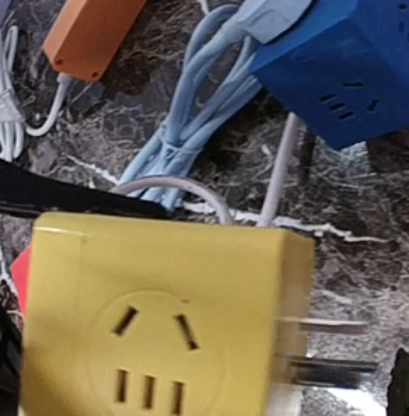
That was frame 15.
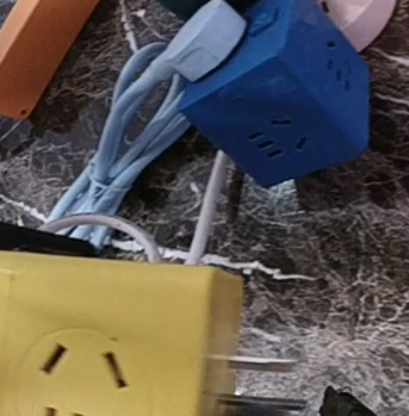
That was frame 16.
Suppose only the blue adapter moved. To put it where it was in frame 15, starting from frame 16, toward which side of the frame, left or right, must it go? right
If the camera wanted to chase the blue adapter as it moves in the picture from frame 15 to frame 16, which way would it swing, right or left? left
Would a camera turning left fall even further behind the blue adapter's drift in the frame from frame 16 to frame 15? yes
